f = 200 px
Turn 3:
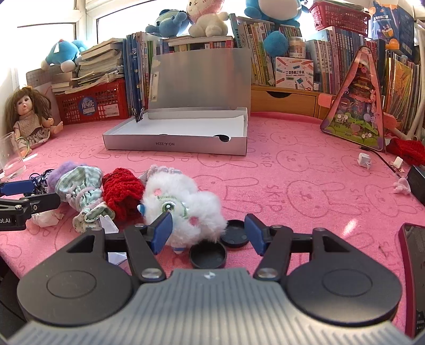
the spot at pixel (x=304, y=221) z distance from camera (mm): 200
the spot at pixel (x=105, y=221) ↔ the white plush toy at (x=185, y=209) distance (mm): 78
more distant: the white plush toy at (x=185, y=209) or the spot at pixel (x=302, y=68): spot at pixel (x=302, y=68)
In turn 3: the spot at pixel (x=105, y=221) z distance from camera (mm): 161
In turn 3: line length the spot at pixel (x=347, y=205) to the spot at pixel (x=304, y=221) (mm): 76
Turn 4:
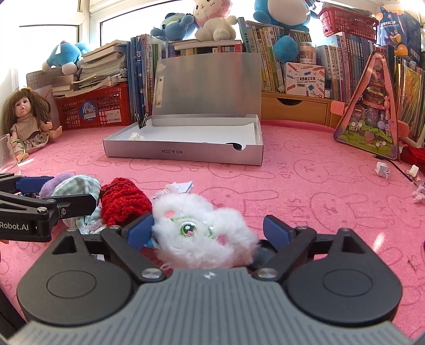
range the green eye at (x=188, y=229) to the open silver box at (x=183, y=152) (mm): 195
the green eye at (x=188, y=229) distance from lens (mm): 136
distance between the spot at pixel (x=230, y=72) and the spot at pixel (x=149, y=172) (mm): 367
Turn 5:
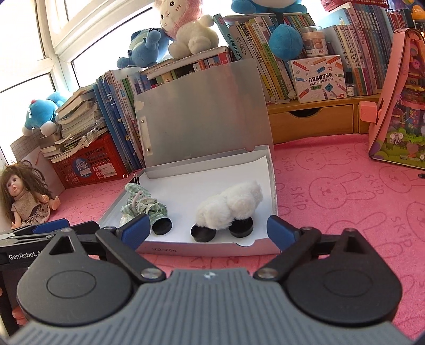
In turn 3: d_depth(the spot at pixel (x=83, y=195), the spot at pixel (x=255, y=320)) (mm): 148
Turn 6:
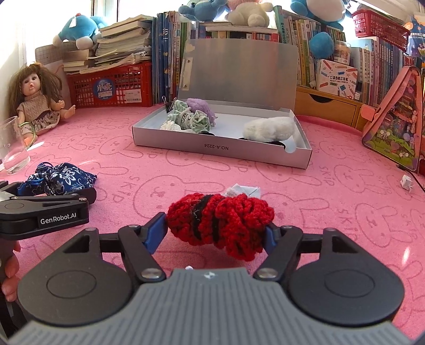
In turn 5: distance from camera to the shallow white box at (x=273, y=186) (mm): 274
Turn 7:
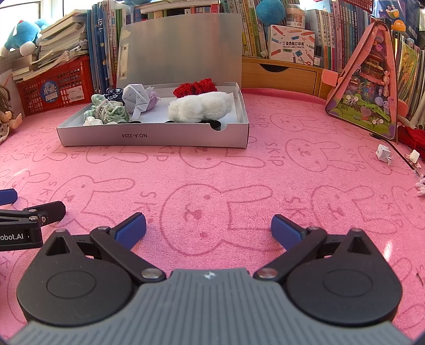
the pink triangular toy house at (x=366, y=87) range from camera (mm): 288
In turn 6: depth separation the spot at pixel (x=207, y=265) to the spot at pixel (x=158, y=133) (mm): 153
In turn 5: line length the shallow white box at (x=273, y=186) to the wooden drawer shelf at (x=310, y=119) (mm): 208
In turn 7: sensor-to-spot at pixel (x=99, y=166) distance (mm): 218
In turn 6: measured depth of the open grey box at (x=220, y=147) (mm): 295
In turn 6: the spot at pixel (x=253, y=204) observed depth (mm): 120
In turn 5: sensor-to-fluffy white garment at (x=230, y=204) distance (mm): 234
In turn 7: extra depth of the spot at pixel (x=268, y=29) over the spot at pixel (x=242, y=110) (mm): 111
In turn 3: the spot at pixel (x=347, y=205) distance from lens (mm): 211
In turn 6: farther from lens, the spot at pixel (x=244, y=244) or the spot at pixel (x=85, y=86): spot at pixel (x=85, y=86)
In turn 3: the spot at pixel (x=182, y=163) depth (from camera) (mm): 319
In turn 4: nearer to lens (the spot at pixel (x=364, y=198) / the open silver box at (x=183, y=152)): spot at pixel (x=364, y=198)
